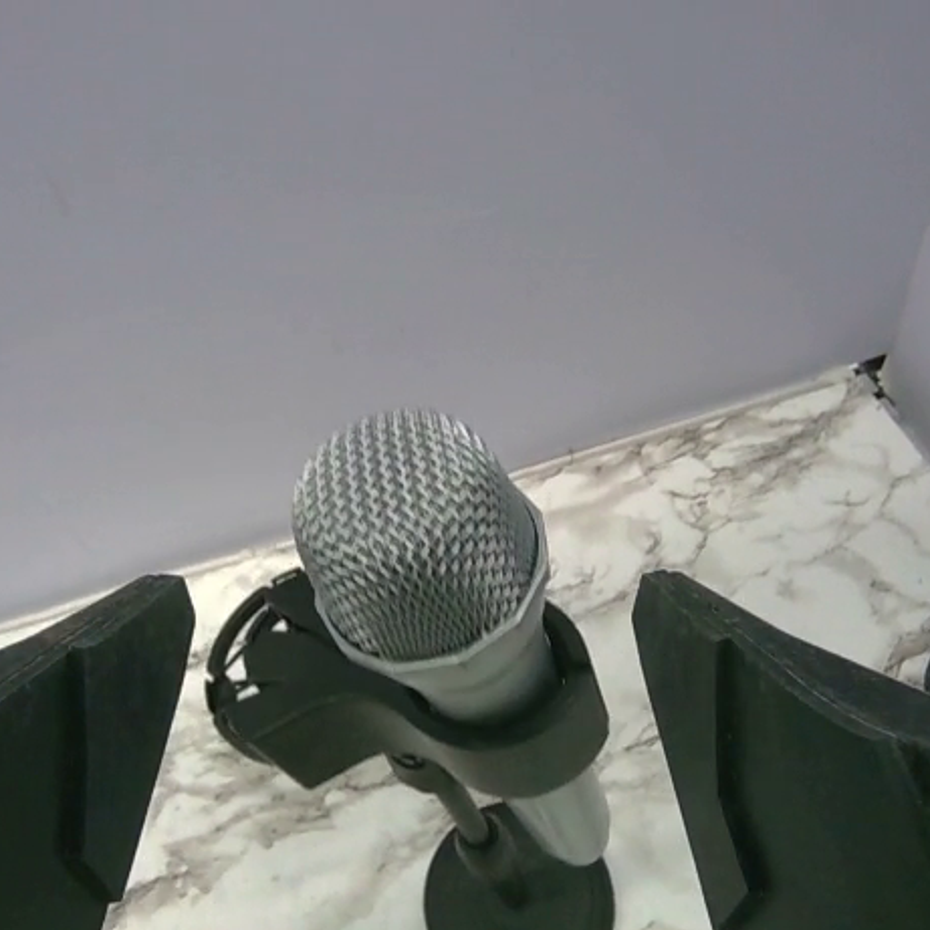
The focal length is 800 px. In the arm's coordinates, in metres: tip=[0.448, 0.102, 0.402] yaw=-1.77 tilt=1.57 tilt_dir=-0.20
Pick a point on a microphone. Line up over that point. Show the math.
Microphone: at (416, 535)
Going straight down, the gripper lands at: (410, 593)
Error right in the image: about 0.005 m
Error up in the image: about 0.002 m
Image right, in the arm's axes = (cos(yaw), sin(yaw)) = (cos(-1.77), sin(-1.77)) = (-0.198, -0.980)
Image up, in the arm's axes = (-sin(yaw), cos(yaw)) = (0.980, -0.198)
Move = error right * image right + error up * image up = 0.005 * (-0.198, -0.980) + 0.002 * (0.980, -0.198) = (0.001, -0.005) m
Goal = tip + move = (0.448, 0.102) + (0.001, -0.005) = (0.449, 0.097) m
Length of the move = sqrt(0.001^2 + (-0.005)^2) = 0.005 m
Lined up to begin with (within 0.02 m)? 0.005 < 0.02, so yes
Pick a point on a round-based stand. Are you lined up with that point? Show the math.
Round-based stand: at (521, 910)
Going straight down, the gripper lands at: (410, 593)
Error right in the image: about -0.026 m (measured in the arm's xy plane; from this camera angle, the point appears right of the landing spot)
Error up in the image: about 0.021 m (measured in the arm's xy plane; from this camera angle, the point appears below the landing spot)
Image right, in the arm's axes = (cos(yaw), sin(yaw)) = (cos(-1.77), sin(-1.77)) = (-0.198, -0.980)
Image up, in the arm's axes = (-sin(yaw), cos(yaw)) = (0.980, -0.198)
Move = error right * image right + error up * image up = -0.026 * (-0.198, -0.980) + 0.021 * (0.980, -0.198) = (0.026, 0.021) m
Goal = tip + move = (0.448, 0.102) + (0.026, 0.021) = (0.474, 0.123) m
Length of the move = sqrt(0.026^2 + 0.021^2) = 0.033 m
Lined up (within 0.02 m)? 0.033 >= 0.02, so no
